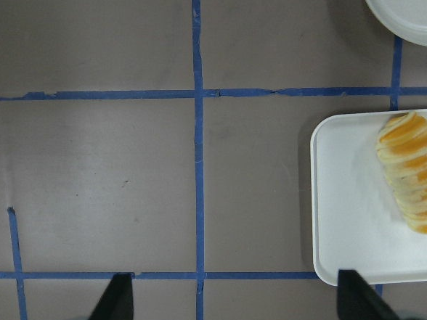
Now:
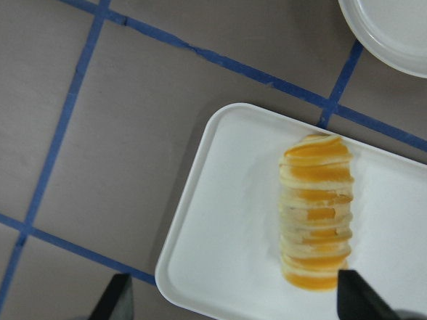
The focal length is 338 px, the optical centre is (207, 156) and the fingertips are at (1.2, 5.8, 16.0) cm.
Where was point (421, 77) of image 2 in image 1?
out of view
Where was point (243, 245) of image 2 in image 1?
[370, 220]
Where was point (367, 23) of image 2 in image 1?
[400, 21]
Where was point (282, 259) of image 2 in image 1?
[407, 218]
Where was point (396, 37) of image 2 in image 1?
[424, 22]
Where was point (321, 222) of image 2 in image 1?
out of view
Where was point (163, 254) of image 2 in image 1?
[314, 251]
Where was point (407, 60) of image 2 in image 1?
out of view
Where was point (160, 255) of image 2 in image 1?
[313, 253]
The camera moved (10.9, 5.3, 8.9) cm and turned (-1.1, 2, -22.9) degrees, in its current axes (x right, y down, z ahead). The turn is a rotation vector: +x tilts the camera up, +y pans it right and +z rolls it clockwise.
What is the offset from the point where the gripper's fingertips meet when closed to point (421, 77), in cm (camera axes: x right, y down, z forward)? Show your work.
Match in image 1: out of view, so can't triangulate
Depth: about 29.0 cm
Right of the camera = (x - centre x) * depth / focal length = (421 - 207) * 29.0 / 338 = 18.4 cm
Down from the camera = (y - centre y) * depth / focal length = (77 - 156) * 29.0 / 338 = -6.8 cm
From the fingertips = (right, down, depth) - fingertips = (18.4, -6.8, 29.0) - (1.2, 5.8, 16.0) = (17.2, -12.6, 13.0) cm
Would the fingertips close on that exact spot? no
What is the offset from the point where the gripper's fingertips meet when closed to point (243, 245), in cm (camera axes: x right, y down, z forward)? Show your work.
Match in image 1: (370, 220)
Lens distortion: small
Corrected for the turn = (370, 220) rotated by (1.1, -2, 22.9) degrees = (320, 267)
Shift in x = 320 - 243 = 77 px
Pixels from centre = 320 - 207 = 113 px
Depth = (focal length * move right - pixels from centre * move ahead) / shift = (338 * 10.9 - 113 * 8.9) / 77 = (3684.2 - 1005.7) / 77 = 2678.5 / 77 = 34.8 cm
Right of the camera = (x - centre x) * depth / focal length = (243 - 207) * 34.8 / 338 = 3.7 cm
Down from the camera = (y - centre y) * depth / focal length = (245 - 156) * 34.8 / 338 = 9.2 cm
From the fingertips = (right, down, depth) - fingertips = (3.7, 9.2, 34.8) - (1.2, 5.8, 16.0) = (2.5, 3.4, 18.8) cm
Would the fingertips close on that exact spot? no
